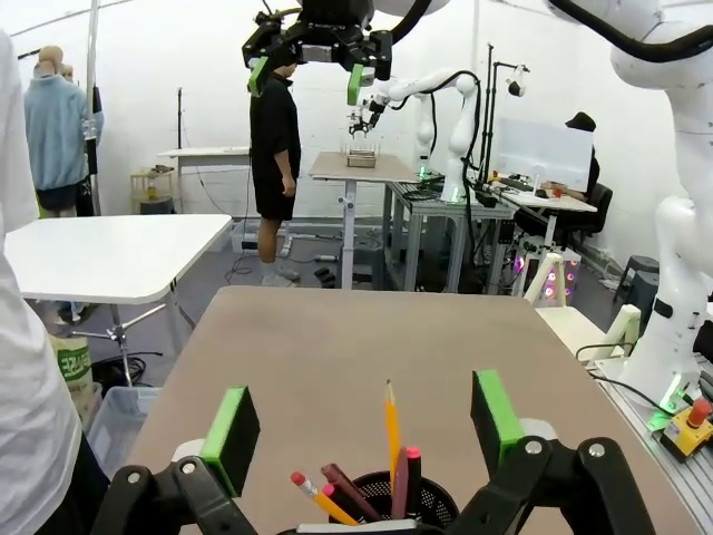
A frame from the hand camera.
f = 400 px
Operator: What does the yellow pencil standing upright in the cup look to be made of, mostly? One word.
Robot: Wood
Operator: farther from camera: the spot at (507, 133) or the holder seen at (379, 499)?
Robot: The spot at (507, 133)
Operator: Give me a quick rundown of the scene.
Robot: It's a robot lab with white walls, several white robot arms and a few work tables. The gripper is over a brown tabletop with a black cup of pencils and other stick-like items between its green-edged fingers. A person in dark clothes stands in the background, someone else is seated at the right, and part of a person in white shows at the left edge.
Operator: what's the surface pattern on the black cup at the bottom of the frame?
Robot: It has a mesh pattern full of small holes.
Operator: What's the camera's distance to the pens seen at (392, 428)?
Robot: 26 cm
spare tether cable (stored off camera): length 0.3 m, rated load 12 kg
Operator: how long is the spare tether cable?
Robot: The spare tether cable is 0.3 m long.
